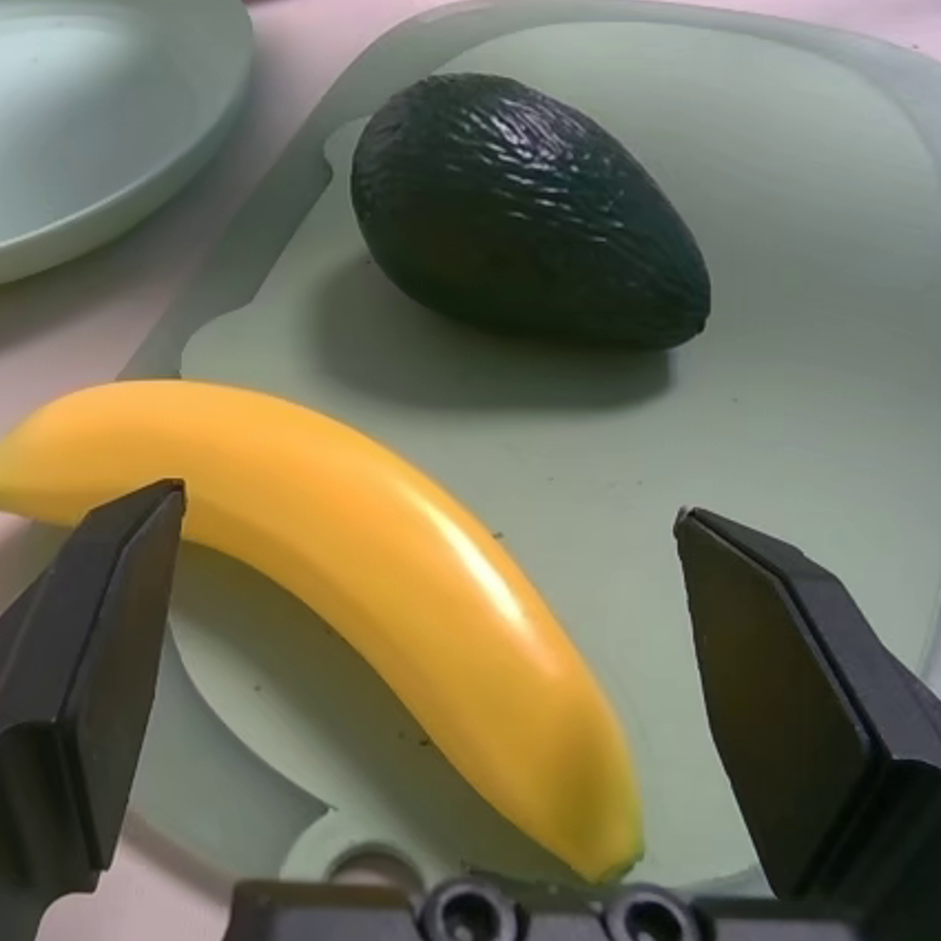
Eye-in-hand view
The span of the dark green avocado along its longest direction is 9.3 cm.
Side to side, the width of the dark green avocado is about 5.7 cm.
